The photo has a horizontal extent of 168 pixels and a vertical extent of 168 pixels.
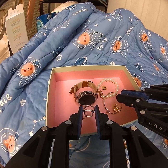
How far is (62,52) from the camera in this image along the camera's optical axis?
0.241 meters

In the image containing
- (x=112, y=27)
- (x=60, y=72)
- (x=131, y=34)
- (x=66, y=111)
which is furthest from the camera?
(x=131, y=34)

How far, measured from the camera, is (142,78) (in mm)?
249

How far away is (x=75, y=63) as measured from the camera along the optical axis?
0.880 feet

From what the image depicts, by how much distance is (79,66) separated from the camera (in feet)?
0.616

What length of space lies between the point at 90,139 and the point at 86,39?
0.889 ft

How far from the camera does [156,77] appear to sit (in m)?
0.259

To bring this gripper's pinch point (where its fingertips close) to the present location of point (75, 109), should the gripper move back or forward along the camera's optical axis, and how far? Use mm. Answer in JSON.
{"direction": "forward", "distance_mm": 39}

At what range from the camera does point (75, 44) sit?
233 millimetres

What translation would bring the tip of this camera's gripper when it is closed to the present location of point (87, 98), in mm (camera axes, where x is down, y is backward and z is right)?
(-11, -28, -2)

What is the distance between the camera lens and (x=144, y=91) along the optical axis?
0.114 metres

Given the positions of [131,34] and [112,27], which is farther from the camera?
[131,34]

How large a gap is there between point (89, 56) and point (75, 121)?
237 millimetres

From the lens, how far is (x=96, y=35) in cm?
22.4

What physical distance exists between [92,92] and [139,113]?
0.311ft

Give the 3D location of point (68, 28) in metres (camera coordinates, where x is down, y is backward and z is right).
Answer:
(-0.179, -0.208, -0.053)

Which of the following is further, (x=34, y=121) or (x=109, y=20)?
(x=109, y=20)

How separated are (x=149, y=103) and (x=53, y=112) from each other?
6.78 inches

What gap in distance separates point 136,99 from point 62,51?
0.811 feet

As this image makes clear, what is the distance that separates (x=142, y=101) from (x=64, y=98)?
162 millimetres

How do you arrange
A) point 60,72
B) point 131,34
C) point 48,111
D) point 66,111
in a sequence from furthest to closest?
point 131,34 → point 60,72 → point 66,111 → point 48,111

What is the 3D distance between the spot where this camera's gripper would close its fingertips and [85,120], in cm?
4.4

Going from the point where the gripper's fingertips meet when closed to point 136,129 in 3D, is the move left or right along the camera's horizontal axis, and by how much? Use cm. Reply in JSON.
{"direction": "right", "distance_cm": 4.3}

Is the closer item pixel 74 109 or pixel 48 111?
pixel 48 111

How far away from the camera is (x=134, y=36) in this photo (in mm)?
278

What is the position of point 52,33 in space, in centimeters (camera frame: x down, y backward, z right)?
(-15.9, -19.8, -9.9)

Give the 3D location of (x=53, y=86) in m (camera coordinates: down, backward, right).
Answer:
(0.005, -0.179, -0.072)
